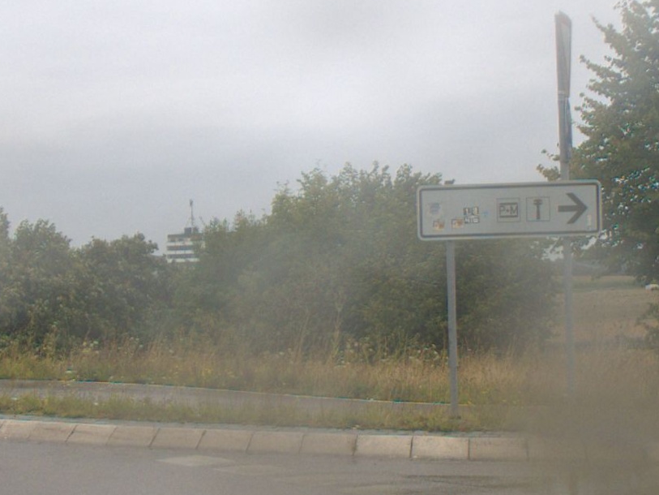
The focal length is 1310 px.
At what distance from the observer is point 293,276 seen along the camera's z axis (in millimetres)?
24724

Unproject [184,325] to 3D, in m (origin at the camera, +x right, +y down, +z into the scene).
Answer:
(-2.70, 1.38, 24.20)

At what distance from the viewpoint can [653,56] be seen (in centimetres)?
1888

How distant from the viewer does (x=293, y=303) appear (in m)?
22.5

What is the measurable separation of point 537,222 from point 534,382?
185 inches

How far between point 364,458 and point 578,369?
8.53 m

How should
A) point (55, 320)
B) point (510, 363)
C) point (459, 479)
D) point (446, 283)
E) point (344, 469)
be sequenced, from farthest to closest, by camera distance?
point (55, 320) → point (446, 283) → point (510, 363) → point (344, 469) → point (459, 479)

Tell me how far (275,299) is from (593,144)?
253 inches

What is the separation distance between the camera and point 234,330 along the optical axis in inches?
899

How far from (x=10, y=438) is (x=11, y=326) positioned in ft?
37.3

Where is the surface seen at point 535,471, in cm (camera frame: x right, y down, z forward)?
(168, 174, 1073)

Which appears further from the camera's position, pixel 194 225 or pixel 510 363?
pixel 194 225

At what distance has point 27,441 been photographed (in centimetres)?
1313

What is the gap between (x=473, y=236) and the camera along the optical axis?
503 inches

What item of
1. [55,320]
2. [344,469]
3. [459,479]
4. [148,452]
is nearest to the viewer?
[459,479]

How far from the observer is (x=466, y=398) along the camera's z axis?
16.5 metres

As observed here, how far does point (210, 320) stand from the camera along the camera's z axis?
24.0 metres

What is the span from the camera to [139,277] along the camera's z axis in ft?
85.5

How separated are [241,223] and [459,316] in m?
5.52

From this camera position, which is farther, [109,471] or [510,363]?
[510,363]

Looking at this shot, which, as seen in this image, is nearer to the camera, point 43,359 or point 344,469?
point 344,469

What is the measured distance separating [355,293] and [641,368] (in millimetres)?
5065

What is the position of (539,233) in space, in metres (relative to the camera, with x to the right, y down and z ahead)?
(2.01, -0.13, 12.66)
